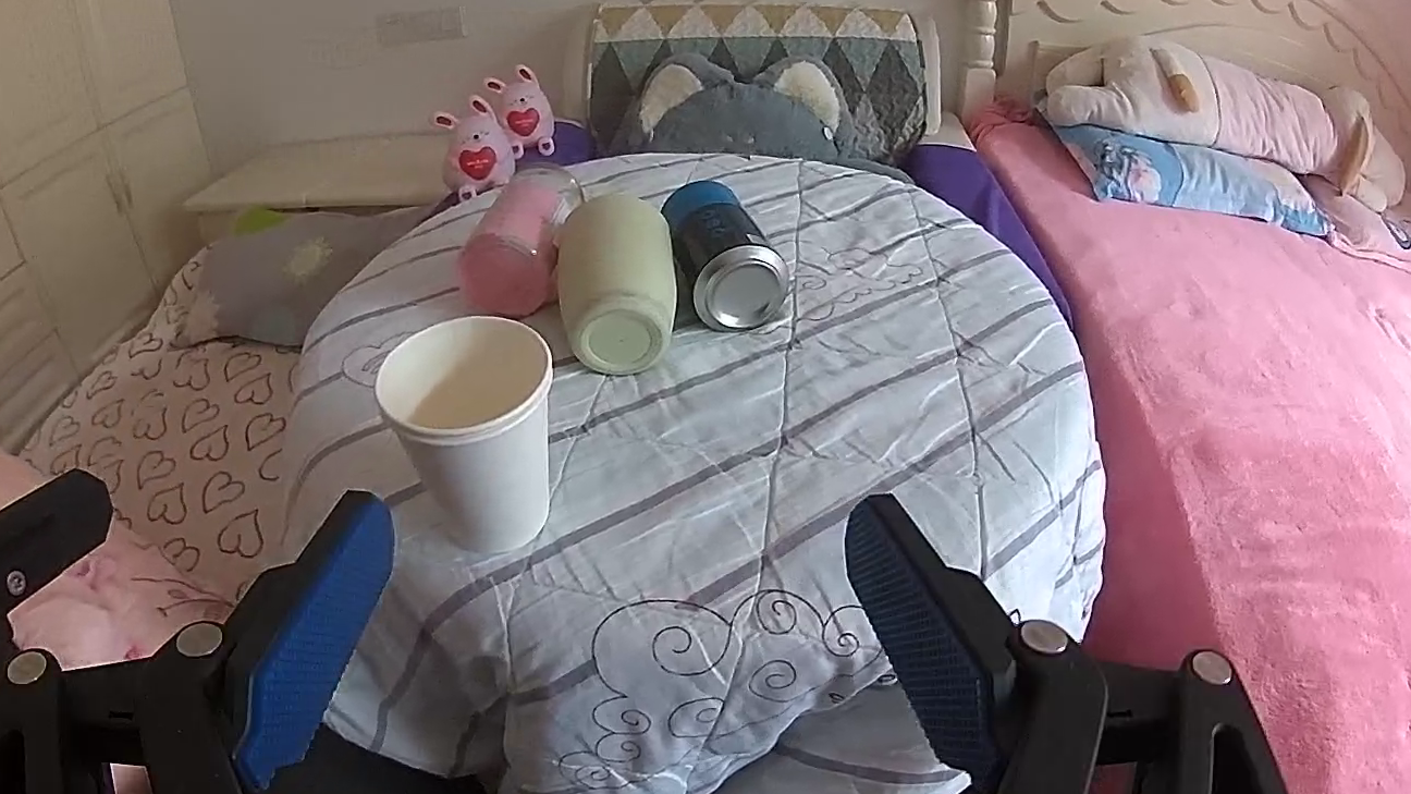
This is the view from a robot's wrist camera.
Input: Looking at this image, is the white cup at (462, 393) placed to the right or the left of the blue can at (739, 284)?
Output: Left
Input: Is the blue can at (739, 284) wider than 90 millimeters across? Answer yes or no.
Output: No
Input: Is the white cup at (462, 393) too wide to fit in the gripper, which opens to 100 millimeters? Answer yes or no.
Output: No
